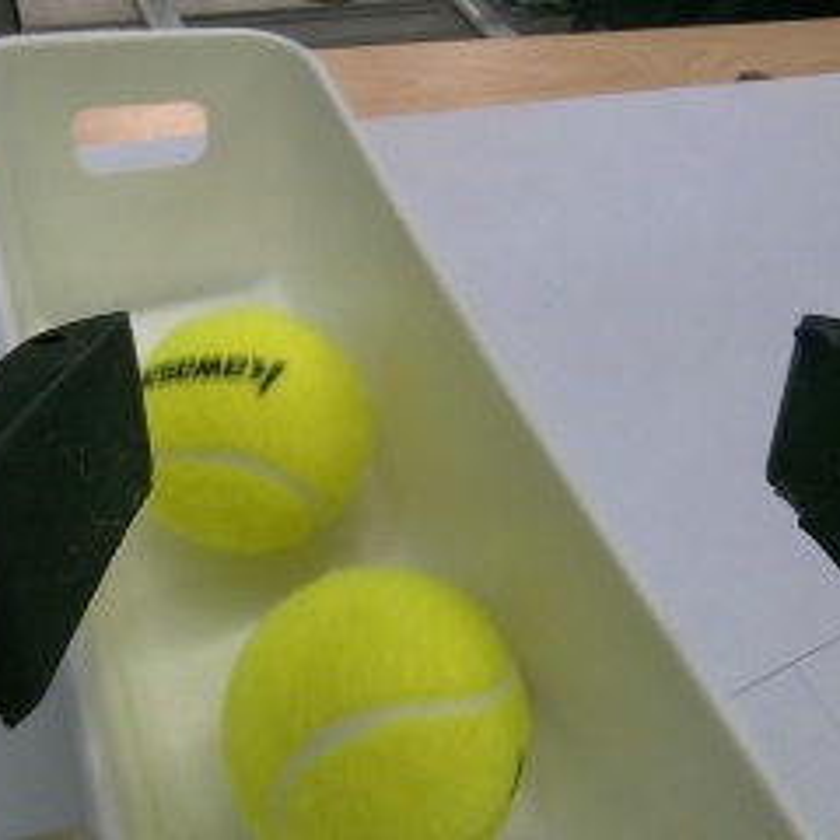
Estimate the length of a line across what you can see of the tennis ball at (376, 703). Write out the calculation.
True size ≈ 6.4 cm
Edges: (225, 703), (526, 703)
Apparent size = 526 - 225 = 301 px
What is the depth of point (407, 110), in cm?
43.0
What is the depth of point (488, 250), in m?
0.334
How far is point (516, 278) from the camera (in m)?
0.327
